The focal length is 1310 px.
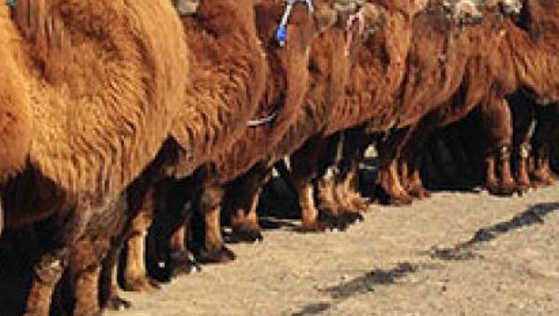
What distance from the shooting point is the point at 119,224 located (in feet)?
25.9

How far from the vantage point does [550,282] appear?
9.67 meters

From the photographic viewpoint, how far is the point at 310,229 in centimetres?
1198

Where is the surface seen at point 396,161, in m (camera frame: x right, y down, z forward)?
(1.25, 0.04, 14.00)

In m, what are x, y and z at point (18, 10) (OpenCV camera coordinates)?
(-1.14, -0.65, 5.70)

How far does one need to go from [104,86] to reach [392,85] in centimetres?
678

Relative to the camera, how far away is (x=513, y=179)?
15.6m

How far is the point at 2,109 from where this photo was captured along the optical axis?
5.32 metres

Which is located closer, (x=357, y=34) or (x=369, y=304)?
(x=369, y=304)

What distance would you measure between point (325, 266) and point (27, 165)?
4.96 m

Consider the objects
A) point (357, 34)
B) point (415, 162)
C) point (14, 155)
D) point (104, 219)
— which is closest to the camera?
point (14, 155)

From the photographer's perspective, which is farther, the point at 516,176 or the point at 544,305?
the point at 516,176

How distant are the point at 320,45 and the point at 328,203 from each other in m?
2.24

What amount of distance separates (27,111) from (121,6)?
2.13 ft

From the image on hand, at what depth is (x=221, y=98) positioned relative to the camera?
8.23 m

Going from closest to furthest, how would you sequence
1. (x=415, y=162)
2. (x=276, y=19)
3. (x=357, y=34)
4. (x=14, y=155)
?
(x=14, y=155)
(x=276, y=19)
(x=357, y=34)
(x=415, y=162)

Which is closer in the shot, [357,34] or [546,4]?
[357,34]

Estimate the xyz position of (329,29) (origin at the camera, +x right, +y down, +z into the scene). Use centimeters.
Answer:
(42, -107, 1082)

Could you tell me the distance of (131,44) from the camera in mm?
5692

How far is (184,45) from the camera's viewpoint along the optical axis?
6.02 meters

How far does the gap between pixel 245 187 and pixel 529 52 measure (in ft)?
16.0

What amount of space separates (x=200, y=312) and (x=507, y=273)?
2655mm

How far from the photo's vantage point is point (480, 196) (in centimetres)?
1466
